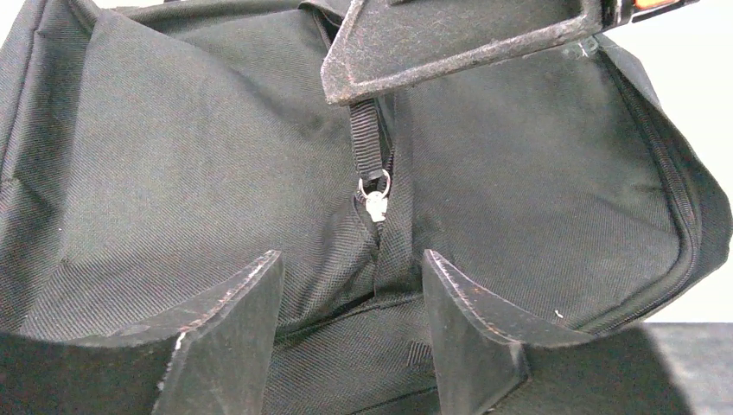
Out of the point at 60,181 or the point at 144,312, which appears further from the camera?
the point at 60,181

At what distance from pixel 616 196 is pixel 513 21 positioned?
0.580 feet

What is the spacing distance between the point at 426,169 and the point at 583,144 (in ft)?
0.365

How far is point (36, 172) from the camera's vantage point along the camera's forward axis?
0.185m

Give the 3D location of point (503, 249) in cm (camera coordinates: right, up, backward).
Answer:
(7.1, -2.0, -19.9)

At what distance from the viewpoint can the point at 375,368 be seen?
0.499 feet

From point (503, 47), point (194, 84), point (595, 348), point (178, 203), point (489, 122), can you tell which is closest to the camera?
point (595, 348)

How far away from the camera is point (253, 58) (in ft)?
0.760

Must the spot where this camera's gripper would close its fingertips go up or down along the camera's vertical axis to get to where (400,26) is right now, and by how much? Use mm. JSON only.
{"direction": "up", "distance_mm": 73}

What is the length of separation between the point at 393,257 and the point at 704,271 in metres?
0.176

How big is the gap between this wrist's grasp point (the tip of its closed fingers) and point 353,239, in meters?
0.022

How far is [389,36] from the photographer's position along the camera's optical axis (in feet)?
0.362

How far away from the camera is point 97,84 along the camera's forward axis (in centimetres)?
21.0

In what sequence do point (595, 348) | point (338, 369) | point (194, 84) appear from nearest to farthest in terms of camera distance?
point (595, 348) < point (338, 369) < point (194, 84)

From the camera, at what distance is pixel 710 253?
204 millimetres

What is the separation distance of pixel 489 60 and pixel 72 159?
0.205 meters

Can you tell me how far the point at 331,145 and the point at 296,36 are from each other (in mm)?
91

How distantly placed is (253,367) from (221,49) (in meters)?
0.212

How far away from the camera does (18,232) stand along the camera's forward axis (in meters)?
0.170

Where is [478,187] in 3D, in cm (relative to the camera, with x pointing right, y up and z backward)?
(6.3, 1.4, -21.6)

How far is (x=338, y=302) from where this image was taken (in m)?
0.160

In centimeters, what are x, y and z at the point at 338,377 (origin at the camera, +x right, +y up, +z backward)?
(-1.3, -6.7, -15.0)

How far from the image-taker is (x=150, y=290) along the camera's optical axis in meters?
0.156

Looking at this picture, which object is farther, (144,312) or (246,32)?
(246,32)

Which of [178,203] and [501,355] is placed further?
[178,203]

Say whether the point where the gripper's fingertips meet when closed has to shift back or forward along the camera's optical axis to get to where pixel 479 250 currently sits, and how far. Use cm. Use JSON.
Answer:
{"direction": "forward", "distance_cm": 4.7}

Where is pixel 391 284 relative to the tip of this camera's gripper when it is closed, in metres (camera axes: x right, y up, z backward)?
(0.017, -0.012, -0.012)
